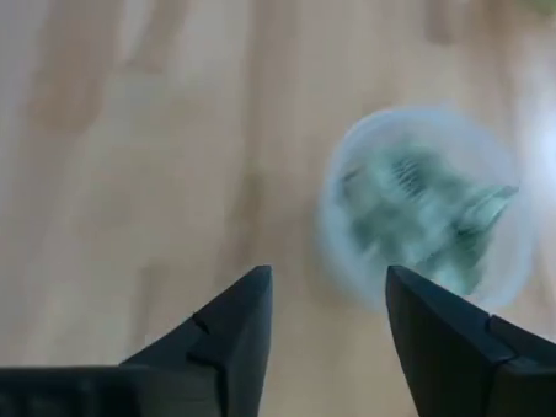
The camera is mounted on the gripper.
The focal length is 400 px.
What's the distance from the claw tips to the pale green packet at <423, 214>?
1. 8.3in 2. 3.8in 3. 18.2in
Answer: 2.
